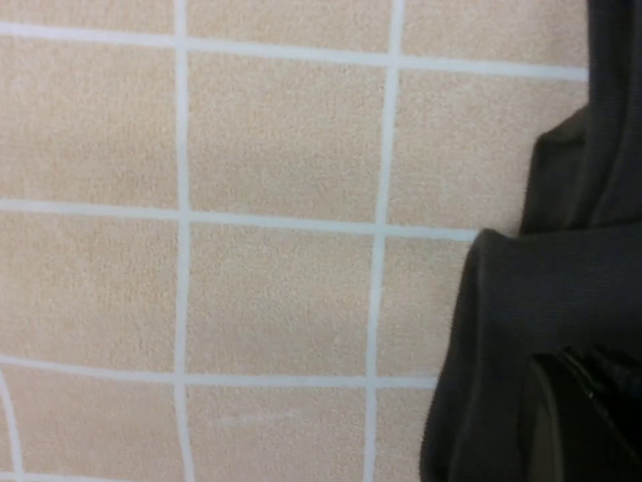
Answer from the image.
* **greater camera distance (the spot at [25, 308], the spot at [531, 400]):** The spot at [25, 308]
